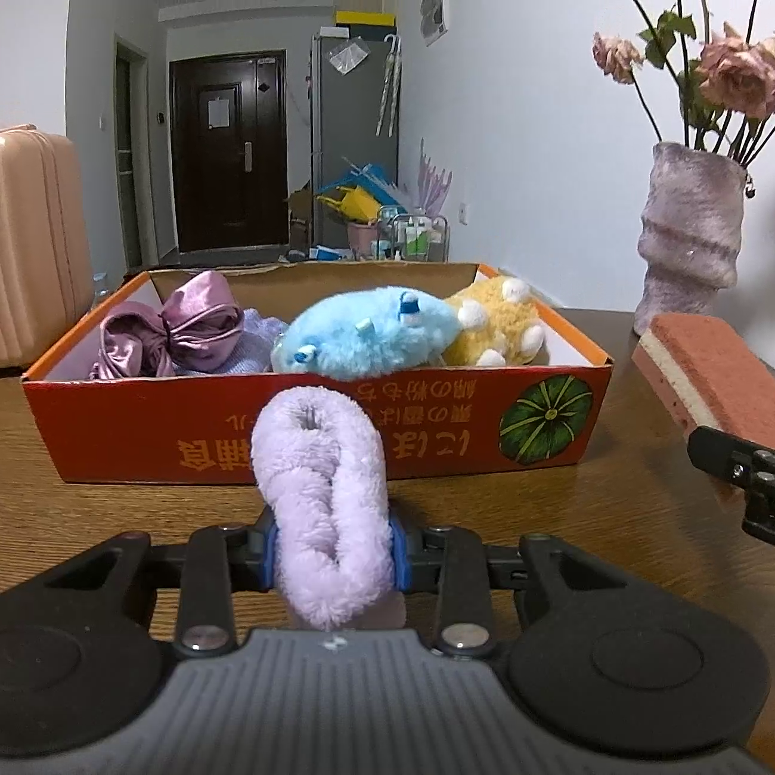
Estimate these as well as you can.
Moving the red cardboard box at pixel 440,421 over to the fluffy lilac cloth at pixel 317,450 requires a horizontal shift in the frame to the left.
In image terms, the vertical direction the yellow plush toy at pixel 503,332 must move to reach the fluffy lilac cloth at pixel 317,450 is down.
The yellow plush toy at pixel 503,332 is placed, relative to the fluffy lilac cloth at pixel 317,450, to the right in this shot.
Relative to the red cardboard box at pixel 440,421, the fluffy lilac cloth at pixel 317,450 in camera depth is closer.
